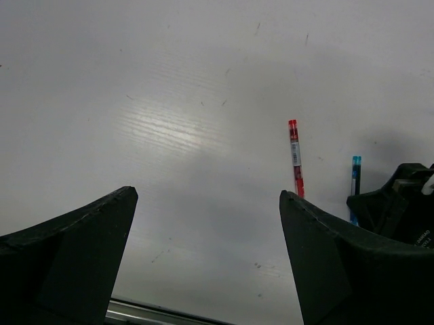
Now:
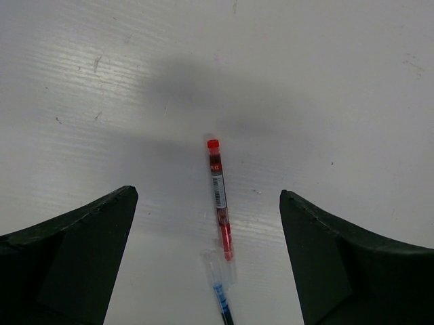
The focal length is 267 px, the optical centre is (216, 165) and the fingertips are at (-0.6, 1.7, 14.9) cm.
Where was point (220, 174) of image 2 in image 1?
[297, 141]
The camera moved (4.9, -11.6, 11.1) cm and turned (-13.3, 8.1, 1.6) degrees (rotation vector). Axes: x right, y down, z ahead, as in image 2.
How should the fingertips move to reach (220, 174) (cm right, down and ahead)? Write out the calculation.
Match in image 1: (297, 141)
Lens distortion: small
With the camera's turn undone = (297, 141) rotated by (13.3, -8.1, -1.6) degrees = (258, 76)
Parallax in y = 76 - 174 = -98 px
Pixels from centre = 76 - 165 = -89 px
Depth = (focal length × move down - pixels from centre × move ahead) / parallax = (267 × (-11.6) - (-89) × 11.1) / (-98) = (-3097.2 - (-987.9)) / (-98) = -2109.3 / (-98) = 21.5 cm
Right of the camera = (x - centre x) × depth / focal length = (220 - 216) × 21.5 / 267 = 0.3 cm
Down from the camera = (y - centre y) × depth / focal length = (174 - 165) × 21.5 / 267 = 0.7 cm
From the fingertips = (right, down, depth) - fingertips = (0.3, 0.7, 21.5) - (-0.6, 1.7, 14.9) = (0.9, -1.0, 6.6) cm
If I closed now, would that point be between the fingertips? no
